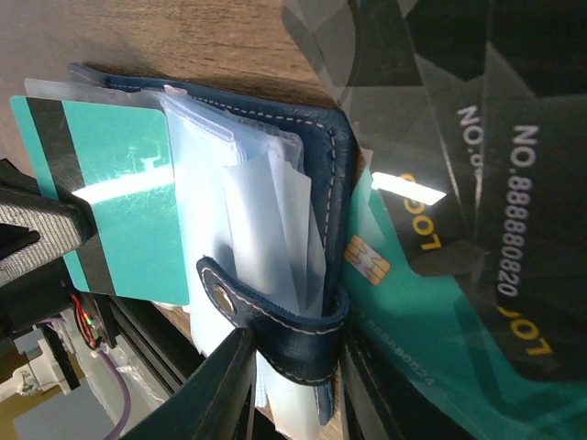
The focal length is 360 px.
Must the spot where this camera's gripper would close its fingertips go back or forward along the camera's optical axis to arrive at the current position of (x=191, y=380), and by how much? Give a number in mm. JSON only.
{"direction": "back", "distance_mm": 31}

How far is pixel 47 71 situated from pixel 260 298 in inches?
8.14

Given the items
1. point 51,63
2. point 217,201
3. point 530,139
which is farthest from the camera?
point 51,63

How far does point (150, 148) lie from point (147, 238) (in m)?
0.04

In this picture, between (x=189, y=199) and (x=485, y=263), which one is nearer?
(x=485, y=263)

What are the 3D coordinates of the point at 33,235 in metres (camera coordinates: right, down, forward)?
(-0.100, 0.006, 0.137)

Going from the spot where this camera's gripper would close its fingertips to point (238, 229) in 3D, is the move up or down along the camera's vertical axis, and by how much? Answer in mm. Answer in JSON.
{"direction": "up", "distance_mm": 32}

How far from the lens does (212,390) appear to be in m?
0.06

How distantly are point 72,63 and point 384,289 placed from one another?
0.556 ft

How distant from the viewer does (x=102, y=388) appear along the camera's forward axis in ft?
2.06

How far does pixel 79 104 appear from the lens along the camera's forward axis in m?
0.12

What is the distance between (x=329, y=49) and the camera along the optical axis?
0.07m

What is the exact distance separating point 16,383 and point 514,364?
58.52 inches

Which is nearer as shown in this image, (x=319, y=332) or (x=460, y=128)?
(x=460, y=128)

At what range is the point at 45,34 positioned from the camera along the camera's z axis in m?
0.18

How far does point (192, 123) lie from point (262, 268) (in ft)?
0.14

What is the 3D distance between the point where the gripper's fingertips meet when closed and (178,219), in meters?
0.06

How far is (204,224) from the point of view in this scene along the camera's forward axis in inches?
4.19

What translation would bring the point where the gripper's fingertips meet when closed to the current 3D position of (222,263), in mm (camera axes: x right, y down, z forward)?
(-21, -22, 8)

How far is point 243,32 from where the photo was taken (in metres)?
0.08

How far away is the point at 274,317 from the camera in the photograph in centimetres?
8.1

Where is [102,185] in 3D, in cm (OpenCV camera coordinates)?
(-6.9, -1.2, 12.9)

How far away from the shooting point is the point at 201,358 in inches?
8.97

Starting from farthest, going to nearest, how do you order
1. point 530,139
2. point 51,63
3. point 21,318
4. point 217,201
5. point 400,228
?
1. point 21,318
2. point 51,63
3. point 217,201
4. point 400,228
5. point 530,139

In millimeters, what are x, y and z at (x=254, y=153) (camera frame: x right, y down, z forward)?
(-8, -14, 76)

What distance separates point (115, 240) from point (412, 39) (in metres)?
0.13

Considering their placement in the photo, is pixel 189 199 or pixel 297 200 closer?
pixel 297 200
